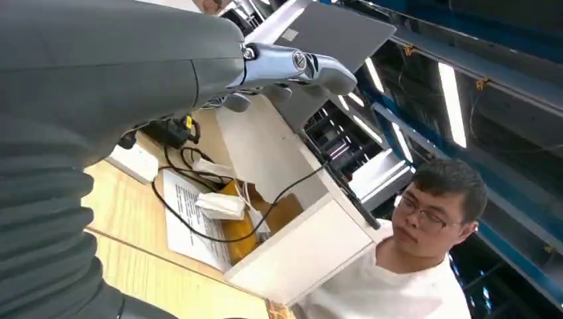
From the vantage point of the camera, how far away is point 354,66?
530 mm

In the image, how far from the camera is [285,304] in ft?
1.73
